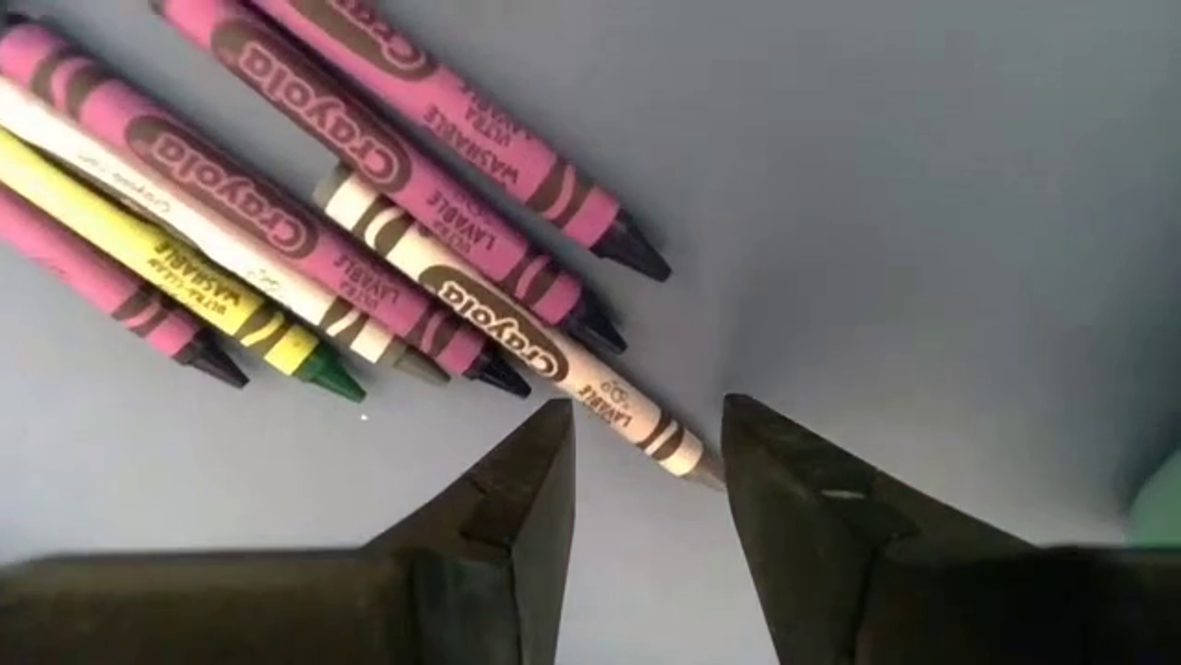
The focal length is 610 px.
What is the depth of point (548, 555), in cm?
8.8
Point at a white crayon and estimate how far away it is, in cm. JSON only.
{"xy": [351, 202], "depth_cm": 9.0}
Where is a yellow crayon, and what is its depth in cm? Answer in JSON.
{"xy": [167, 261], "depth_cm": 10.0}
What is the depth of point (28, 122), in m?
0.087
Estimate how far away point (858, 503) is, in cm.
6.9
